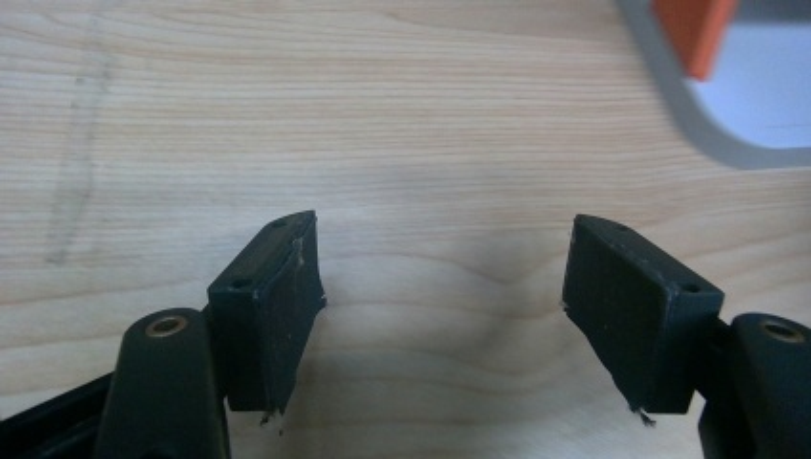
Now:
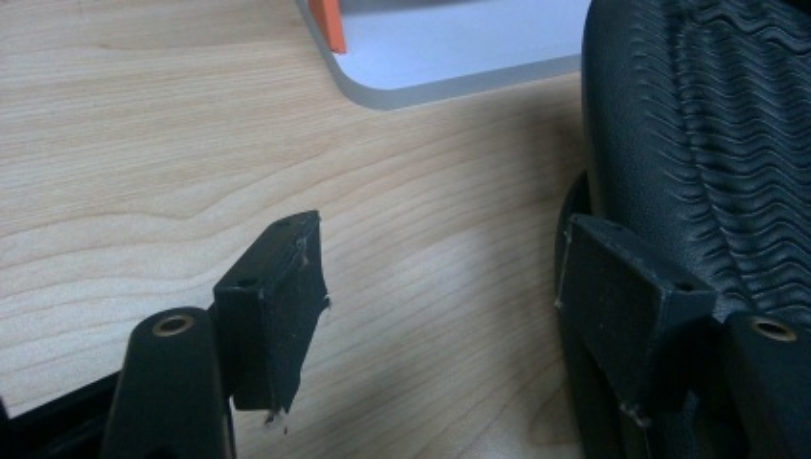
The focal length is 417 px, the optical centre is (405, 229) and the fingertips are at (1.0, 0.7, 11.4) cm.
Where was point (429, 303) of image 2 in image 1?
out of view
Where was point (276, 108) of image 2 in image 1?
[600, 139]
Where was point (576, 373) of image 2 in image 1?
out of view
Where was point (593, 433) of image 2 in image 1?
out of view
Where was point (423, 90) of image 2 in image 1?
[798, 153]
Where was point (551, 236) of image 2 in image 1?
out of view
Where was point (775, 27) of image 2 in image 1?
out of view
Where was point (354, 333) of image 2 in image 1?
out of view
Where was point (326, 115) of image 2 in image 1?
[664, 163]
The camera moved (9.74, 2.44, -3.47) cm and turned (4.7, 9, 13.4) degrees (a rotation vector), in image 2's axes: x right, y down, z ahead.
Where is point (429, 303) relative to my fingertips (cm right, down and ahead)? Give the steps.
Match in image 1: out of view, so can't triangulate
Depth ≈ 15.2 cm
Right of the camera = (x - centre x) · depth / focal length = (429 - 405) · 15.2 / 417 = 0.9 cm
Down from the camera = (y - centre y) · depth / focal length = (303 - 229) · 15.2 / 417 = 2.7 cm
From the fingertips = (right, down, depth) - fingertips = (0.9, 2.7, 15.2) - (1.0, 0.7, 11.4) = (-0.1, 2.0, 3.8) cm
Would closing now pinch that exact spot? no
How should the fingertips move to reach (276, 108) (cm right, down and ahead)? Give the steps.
Match in image 1: (600, 139)
Lens distortion: small
Without the rotation = (600, 139) rotated by (-4.7, -9, -13.4) degrees = (503, 146)
Parallax in x = 503 - 276 = 227 px
Pixels from centre = 503 - 405 = 98 px
Depth = (focal length · move right - pixels from centre · move ahead) / parallax = (417 · 9.74 - 98 · (-3.47)) / 227 = (4061.58 - (-340.06)) / 227 = 4401.64 / 227 = 19.4 cm
Right of the camera = (x - centre x) · depth / focal length = (276 - 405) · 19.4 / 417 = -6.0 cm
Down from the camera = (y - centre y) · depth / focal length = (108 - 229) · 19.4 / 417 = -5.6 cm
From the fingertips = (right, down, depth) - fingertips = (-6.0, -5.6, 19.4) - (1.0, 0.7, 11.4) = (-7.0, -6.3, 8.0) cm
Would closing now pinch that exact spot? no
